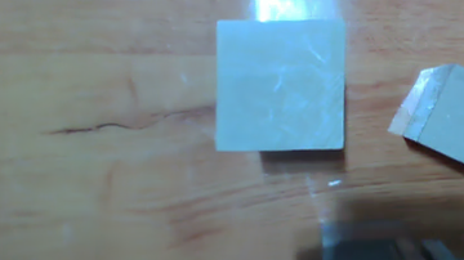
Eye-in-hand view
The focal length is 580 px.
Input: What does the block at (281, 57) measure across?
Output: About 6cm across.
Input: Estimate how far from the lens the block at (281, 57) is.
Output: Somewhere near 26cm.
